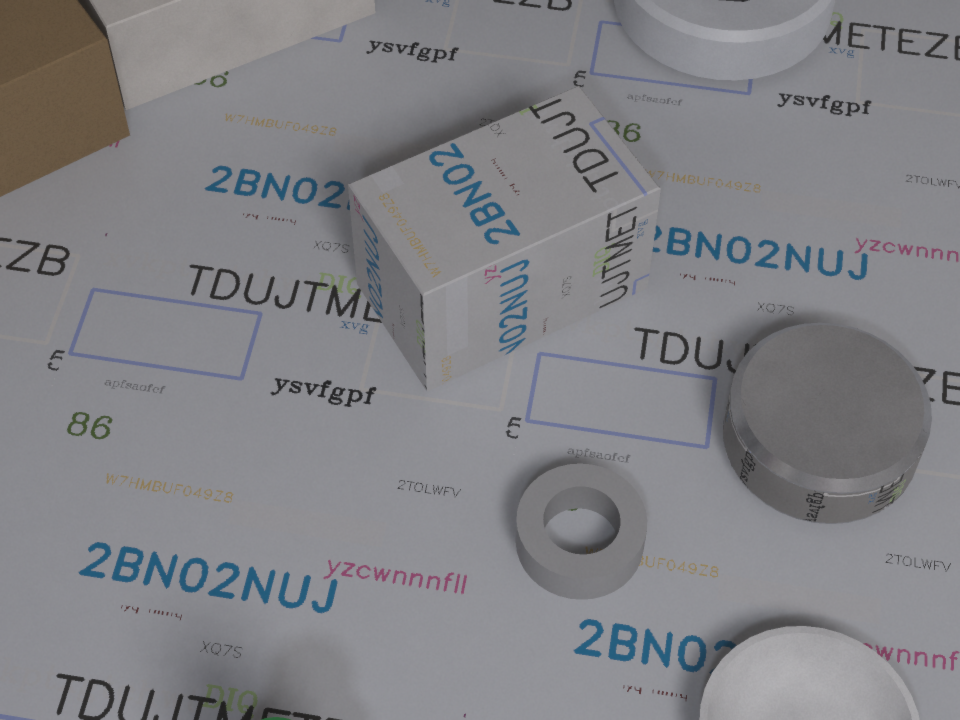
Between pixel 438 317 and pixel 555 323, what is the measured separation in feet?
0.25

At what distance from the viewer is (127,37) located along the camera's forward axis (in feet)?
2.83

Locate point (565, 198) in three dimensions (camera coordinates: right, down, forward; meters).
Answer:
(0.036, -0.069, 0.774)

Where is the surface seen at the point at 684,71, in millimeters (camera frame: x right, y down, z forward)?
(102, -144, 908)

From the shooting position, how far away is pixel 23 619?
74.5cm

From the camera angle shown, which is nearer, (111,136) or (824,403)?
(824,403)

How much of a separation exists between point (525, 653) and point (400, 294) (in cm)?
16.1

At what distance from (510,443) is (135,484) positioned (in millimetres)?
163

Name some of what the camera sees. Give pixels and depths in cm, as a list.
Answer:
- box (503, 235): 76.3 cm

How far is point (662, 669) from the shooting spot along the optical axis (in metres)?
0.73

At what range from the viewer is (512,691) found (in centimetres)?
72.8

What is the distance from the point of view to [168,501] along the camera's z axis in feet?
2.55

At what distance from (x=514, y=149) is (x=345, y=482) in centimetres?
16.2

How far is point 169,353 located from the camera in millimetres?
819

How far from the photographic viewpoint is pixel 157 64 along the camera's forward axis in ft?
2.90

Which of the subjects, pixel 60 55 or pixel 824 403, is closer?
pixel 824 403

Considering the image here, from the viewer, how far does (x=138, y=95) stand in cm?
89.4
